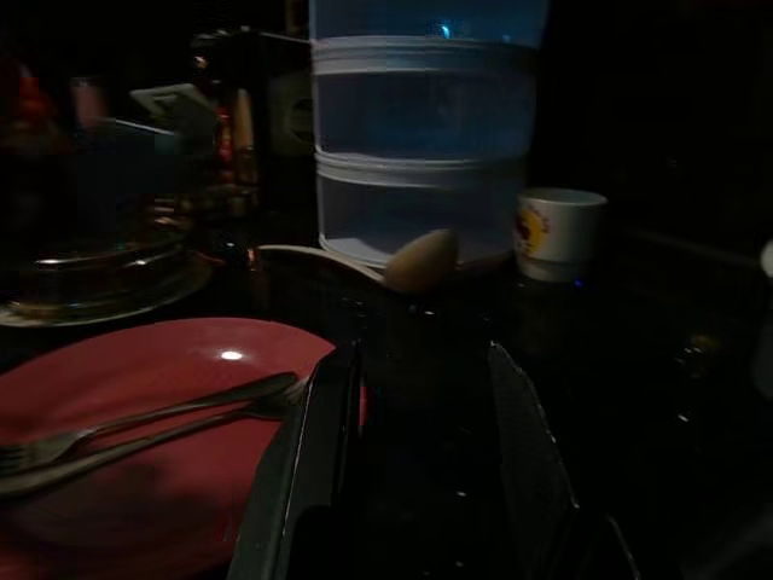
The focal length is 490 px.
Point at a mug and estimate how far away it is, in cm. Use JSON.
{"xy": [556, 231], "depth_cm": 47.4}
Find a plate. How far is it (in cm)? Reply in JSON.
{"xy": [158, 424], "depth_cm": 28.1}
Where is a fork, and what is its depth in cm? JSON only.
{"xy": [41, 451], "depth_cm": 25.3}
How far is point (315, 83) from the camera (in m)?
0.527
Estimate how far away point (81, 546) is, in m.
0.201
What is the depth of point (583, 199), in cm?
49.9
